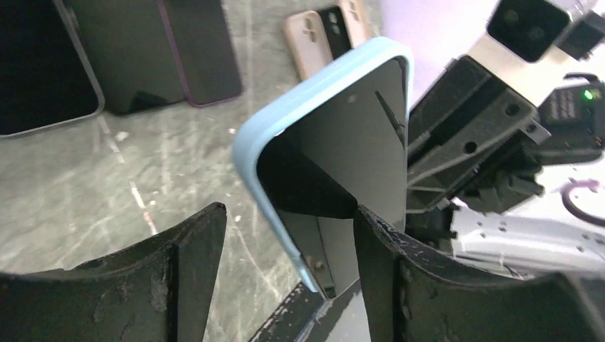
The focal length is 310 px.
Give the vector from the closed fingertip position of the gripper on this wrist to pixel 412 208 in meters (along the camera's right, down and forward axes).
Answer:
(0.087, 0.008, 0.075)

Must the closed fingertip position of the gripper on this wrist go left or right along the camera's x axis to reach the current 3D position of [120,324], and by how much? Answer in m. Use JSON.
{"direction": "left", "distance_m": 0.032}

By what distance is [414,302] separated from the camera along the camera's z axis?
68 mm

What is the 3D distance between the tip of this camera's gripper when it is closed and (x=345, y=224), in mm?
29

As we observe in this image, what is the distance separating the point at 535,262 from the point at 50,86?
1.867 feet

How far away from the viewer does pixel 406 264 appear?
7.8 cm

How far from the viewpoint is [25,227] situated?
19.7 cm

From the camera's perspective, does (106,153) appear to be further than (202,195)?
No

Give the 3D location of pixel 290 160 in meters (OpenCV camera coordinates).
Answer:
(-0.004, -0.004, 0.110)

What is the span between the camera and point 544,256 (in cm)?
41.5

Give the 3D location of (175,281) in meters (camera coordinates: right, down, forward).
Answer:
(-0.037, 0.032, 0.090)

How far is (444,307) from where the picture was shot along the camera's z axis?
55 millimetres

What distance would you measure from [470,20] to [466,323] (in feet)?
2.349

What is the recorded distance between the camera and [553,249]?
0.409 meters

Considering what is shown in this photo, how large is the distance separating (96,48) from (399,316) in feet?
0.853

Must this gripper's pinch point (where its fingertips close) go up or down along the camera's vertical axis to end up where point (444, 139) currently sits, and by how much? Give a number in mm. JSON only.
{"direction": "up", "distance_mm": 40}

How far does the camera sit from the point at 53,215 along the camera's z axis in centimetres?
20.8

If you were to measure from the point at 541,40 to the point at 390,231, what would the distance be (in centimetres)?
16.7

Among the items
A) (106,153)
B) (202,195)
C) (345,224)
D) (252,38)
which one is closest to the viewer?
(345,224)

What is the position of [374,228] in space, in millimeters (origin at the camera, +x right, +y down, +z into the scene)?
(25, 19, 108)

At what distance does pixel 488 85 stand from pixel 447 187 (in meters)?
0.072

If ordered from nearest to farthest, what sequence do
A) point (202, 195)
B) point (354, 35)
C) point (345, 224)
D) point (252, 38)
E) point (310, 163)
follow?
1. point (310, 163)
2. point (345, 224)
3. point (202, 195)
4. point (252, 38)
5. point (354, 35)

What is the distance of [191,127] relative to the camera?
29.3cm

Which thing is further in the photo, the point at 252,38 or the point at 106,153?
the point at 252,38

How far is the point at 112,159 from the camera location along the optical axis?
23.8cm

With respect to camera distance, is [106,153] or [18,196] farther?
[106,153]

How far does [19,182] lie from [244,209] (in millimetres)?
192
